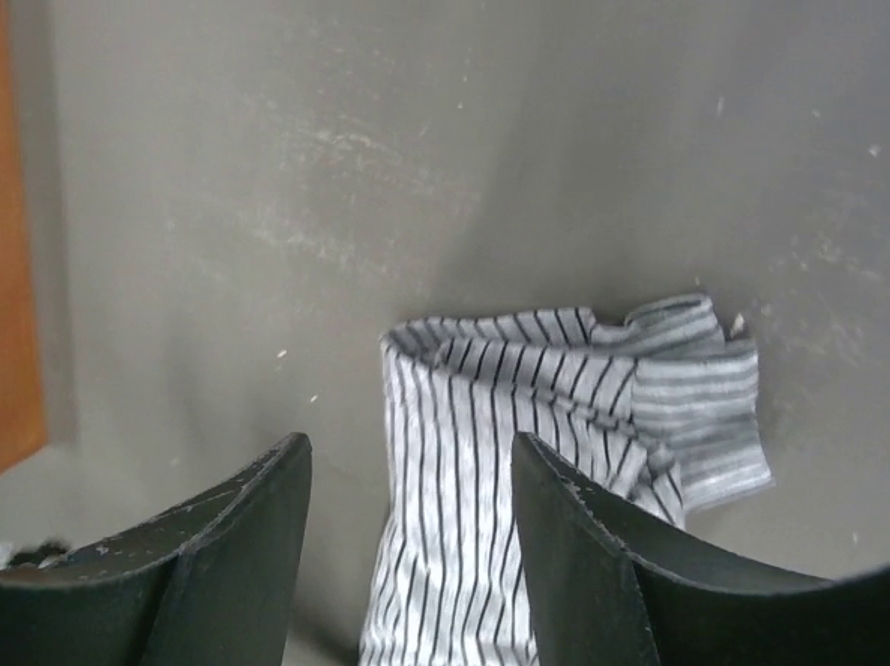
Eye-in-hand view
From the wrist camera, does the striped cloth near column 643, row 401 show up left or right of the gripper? right
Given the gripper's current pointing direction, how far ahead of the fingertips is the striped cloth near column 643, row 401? approx. 0.8in
